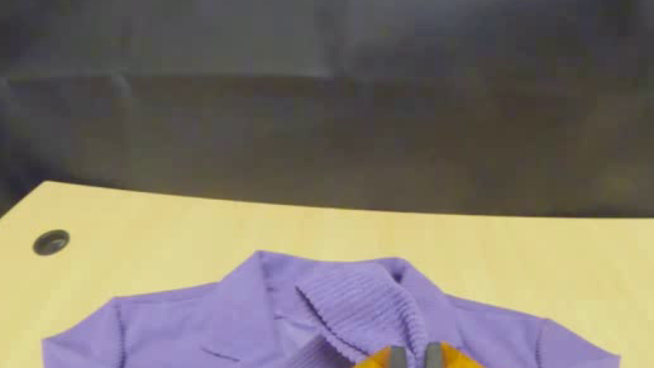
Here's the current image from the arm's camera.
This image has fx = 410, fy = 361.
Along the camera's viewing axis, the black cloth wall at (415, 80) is 44.3 centimetres out.
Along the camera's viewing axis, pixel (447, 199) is 52.0 centimetres out.
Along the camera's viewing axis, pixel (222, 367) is 30.4 centimetres out.
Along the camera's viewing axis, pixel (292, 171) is 53.5 centimetres out.
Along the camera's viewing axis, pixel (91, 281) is 38.9 centimetres out.
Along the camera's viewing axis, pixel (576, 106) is 41.9 centimetres out.
